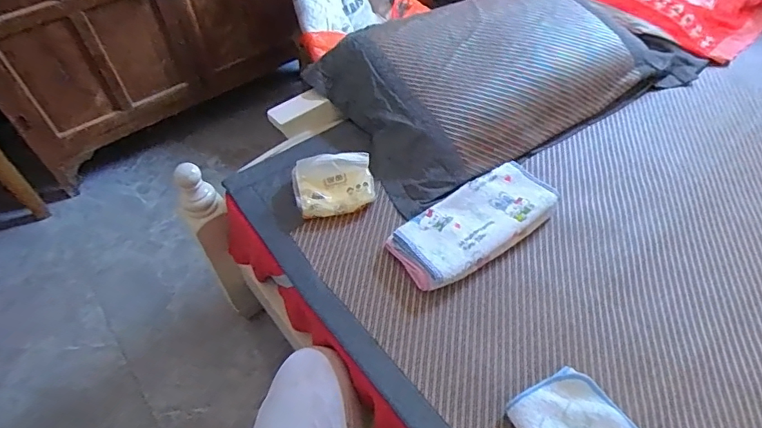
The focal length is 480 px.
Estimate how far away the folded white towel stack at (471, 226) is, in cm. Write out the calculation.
Opposite edges: (408, 274), (547, 184)
Actual size ≈ 25.4 cm
Apparent size = √((547 - 408)² + (274 - 184)²) = 166 px
Depth = focal length × actual size / apparent size = 480 × 25.4 / 166 = 73.4 cm
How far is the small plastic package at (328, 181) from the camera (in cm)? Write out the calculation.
Opposite edges: (292, 185), (375, 185)
Actual size ≈ 13.3 cm
Apparent size = 375 - 292 = 83 px
Depth = focal length × actual size / apparent size = 480 × 13.3 / 83 = 76.9 cm
